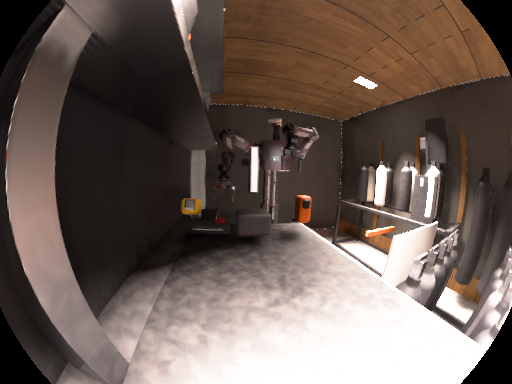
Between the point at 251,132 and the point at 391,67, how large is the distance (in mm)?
2695

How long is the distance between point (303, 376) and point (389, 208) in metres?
3.017

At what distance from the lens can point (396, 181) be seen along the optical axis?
6.916 ft

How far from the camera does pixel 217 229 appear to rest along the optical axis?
0.931 metres

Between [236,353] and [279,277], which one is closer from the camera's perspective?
[236,353]

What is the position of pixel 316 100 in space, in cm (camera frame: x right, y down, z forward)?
(109.5, -165.6, 261.8)

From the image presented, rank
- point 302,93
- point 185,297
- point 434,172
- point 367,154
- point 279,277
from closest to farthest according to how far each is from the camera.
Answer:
point 185,297 < point 279,277 < point 434,172 < point 302,93 < point 367,154

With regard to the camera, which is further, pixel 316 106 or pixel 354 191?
pixel 354 191

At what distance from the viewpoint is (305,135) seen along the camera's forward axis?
3.874 feet

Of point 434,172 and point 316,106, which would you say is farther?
point 316,106

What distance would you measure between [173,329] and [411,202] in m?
2.721

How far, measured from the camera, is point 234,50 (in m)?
1.399

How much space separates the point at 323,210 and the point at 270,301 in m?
3.605

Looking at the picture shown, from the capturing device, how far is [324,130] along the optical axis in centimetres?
348.0

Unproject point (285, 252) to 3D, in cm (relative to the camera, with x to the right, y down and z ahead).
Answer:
(14.4, 29.5, 78.0)

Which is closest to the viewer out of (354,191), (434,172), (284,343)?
(284,343)

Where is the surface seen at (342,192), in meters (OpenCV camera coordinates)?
(2.042, 0.012, 3.636)

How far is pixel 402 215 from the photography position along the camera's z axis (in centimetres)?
196.2

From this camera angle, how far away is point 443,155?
111.1 centimetres

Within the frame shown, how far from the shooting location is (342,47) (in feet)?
3.697

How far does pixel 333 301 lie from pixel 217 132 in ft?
10.632

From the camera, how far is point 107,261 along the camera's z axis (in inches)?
13.65

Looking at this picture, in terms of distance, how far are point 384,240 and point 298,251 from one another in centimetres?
254.6
